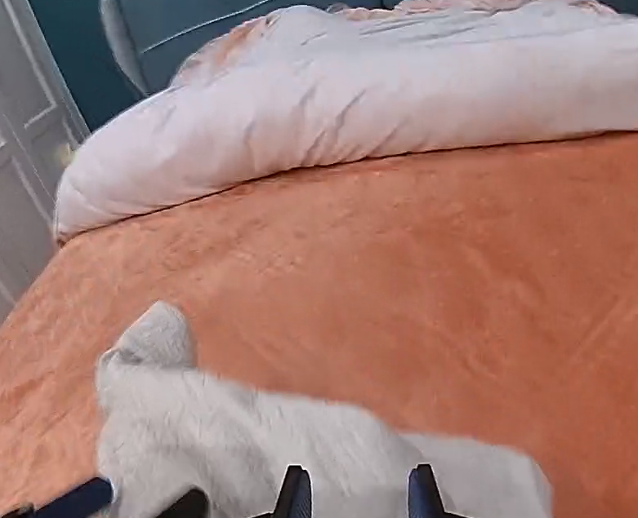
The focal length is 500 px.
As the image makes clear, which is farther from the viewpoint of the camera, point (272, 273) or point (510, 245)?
point (272, 273)

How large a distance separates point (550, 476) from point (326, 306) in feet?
1.081

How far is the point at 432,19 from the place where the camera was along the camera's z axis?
3.807ft

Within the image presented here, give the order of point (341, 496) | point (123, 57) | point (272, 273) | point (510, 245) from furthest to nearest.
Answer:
1. point (123, 57)
2. point (272, 273)
3. point (510, 245)
4. point (341, 496)

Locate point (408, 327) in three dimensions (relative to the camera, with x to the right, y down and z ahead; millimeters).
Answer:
(93, 71, 515)

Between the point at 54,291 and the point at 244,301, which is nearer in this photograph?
the point at 244,301

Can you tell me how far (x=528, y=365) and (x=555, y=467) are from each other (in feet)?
0.364

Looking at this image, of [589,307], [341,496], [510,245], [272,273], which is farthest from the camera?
[272,273]

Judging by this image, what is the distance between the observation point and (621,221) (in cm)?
55.0

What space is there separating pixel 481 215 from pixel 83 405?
586 millimetres

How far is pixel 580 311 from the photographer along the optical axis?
453 mm

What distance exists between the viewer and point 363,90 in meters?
0.835

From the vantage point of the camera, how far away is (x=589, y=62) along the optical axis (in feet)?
2.366

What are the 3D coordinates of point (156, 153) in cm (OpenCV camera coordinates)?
(-33.6, -22.7, 99.7)

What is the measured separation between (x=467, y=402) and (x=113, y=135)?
0.976 m

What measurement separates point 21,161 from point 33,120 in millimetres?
220

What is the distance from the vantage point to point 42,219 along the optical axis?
179.8 centimetres

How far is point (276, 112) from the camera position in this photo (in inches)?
35.20

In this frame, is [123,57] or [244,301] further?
[123,57]

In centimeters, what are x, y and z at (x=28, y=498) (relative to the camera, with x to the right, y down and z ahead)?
(-36.2, 26.9, 48.4)

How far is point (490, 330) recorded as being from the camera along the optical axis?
1.552ft

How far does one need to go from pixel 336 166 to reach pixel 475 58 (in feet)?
1.057

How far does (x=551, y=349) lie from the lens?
1.400 feet
